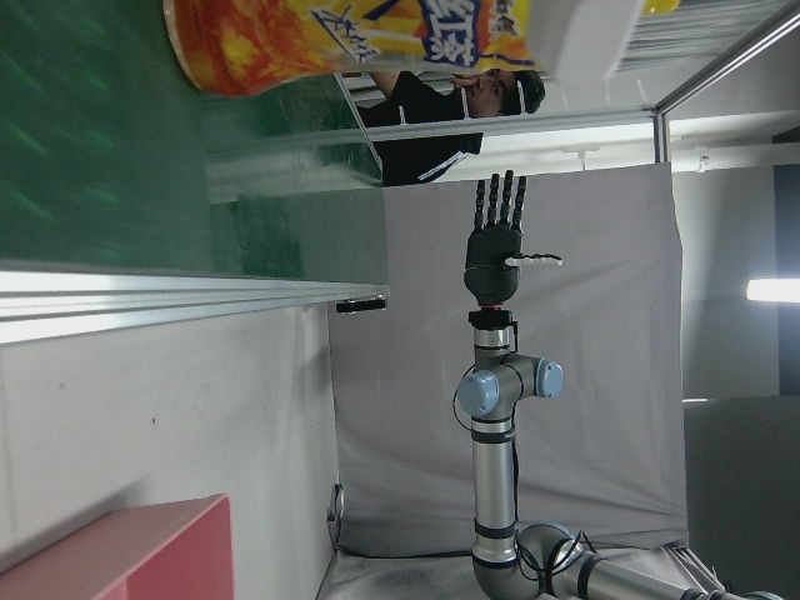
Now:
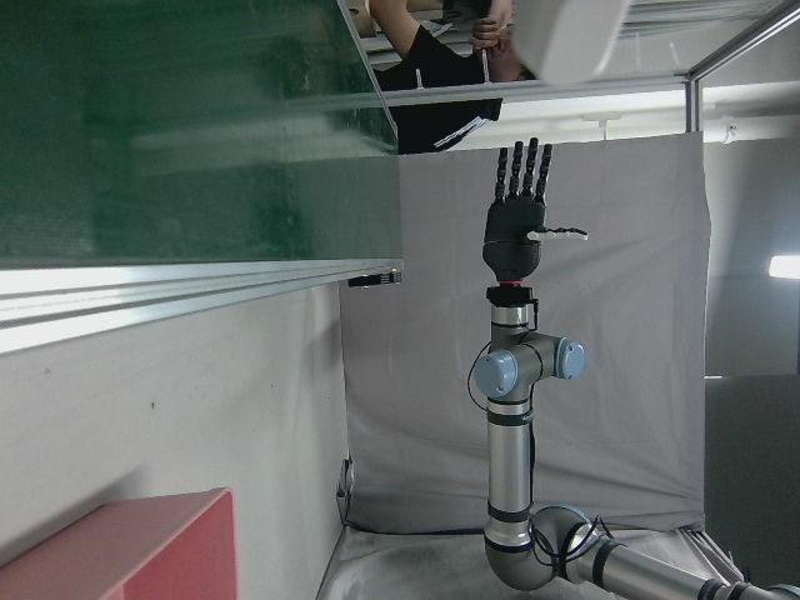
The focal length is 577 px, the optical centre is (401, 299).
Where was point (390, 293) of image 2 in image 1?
[377, 319]
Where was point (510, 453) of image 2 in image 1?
[494, 470]
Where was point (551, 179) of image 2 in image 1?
[527, 208]
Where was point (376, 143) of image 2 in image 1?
[362, 176]
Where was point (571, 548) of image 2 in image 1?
[556, 562]
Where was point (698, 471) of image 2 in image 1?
[679, 489]
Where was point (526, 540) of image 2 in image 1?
[512, 556]
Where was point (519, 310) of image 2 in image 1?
[500, 333]
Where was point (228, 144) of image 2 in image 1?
[233, 179]
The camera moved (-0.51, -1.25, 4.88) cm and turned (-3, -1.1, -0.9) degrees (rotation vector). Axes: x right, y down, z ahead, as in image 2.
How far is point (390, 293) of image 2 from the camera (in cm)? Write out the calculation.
In image 1: (377, 319)
Lens distortion: small
Corrected for the turn = (377, 319) rotated by (3, 1.1, 0.9) degrees = (388, 288)
Disparity in y = 288 - 293 = -5 px, too small to triangulate
Estimated depth ≈ 149.7 cm
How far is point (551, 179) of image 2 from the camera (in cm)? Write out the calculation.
In image 1: (527, 208)
Lens distortion: small
Corrected for the turn = (527, 208) rotated by (3, 1.1, 0.9) degrees = (542, 178)
Disparity in x = 542 - 551 = -9 px, too small to triangulate
Estimated depth ≈ 144.2 cm
